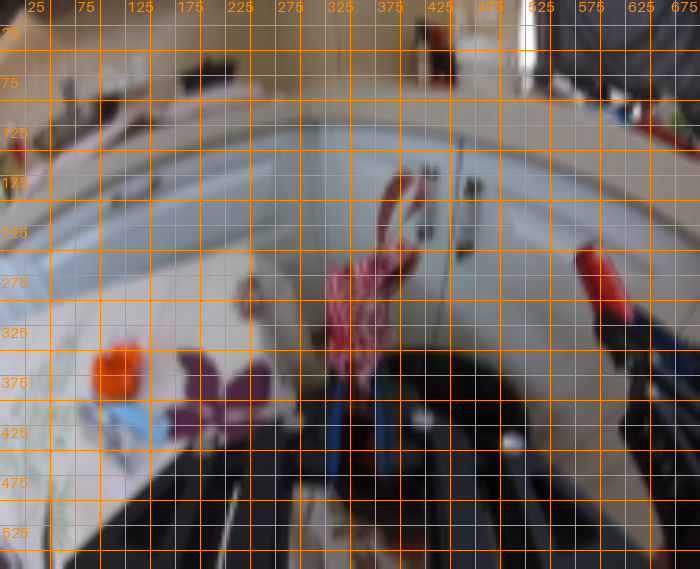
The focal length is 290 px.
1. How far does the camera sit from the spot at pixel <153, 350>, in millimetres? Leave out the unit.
215
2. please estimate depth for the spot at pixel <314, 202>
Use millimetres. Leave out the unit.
720
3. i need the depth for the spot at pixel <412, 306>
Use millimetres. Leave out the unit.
574
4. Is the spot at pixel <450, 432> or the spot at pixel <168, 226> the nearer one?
spot at pixel <450, 432>
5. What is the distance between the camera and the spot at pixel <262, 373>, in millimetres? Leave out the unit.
200
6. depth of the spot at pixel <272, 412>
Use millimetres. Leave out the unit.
176
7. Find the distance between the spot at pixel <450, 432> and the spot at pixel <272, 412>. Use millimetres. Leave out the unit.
139
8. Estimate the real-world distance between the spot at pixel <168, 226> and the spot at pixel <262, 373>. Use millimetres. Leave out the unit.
501
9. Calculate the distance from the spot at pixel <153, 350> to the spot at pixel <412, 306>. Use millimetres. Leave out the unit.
468
